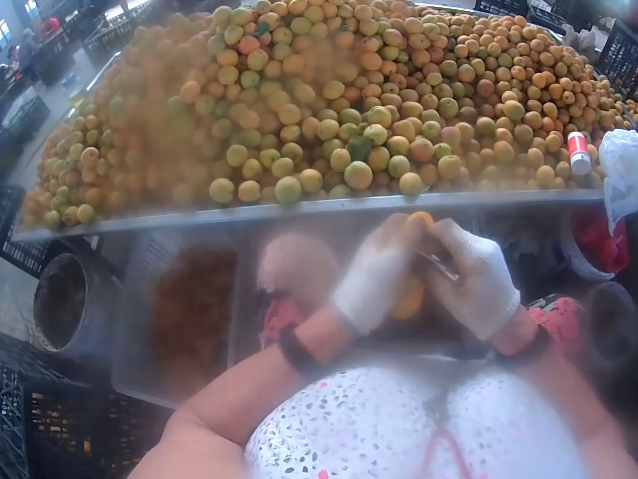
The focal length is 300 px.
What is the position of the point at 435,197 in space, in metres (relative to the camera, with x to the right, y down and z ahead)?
(0.215, -0.077, 0.524)

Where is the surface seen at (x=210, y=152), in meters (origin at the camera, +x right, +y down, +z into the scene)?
(-0.230, -0.179, 0.584)

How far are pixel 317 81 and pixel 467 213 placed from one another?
522 mm

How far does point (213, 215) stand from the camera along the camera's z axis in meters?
0.590

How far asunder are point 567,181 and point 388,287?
0.579 meters

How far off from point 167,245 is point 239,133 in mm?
507

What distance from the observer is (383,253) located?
272mm

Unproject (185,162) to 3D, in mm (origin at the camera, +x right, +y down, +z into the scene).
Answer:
(-292, -163, 593)

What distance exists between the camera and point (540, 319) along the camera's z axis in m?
0.382

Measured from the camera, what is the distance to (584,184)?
0.494m

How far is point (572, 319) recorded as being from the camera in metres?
0.347

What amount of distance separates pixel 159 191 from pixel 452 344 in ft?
2.067

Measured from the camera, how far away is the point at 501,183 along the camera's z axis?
1.802ft

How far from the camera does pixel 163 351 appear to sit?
80.9cm

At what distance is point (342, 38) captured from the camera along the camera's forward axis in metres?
0.638

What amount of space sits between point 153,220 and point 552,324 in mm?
800

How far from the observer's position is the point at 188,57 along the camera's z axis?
0.574m
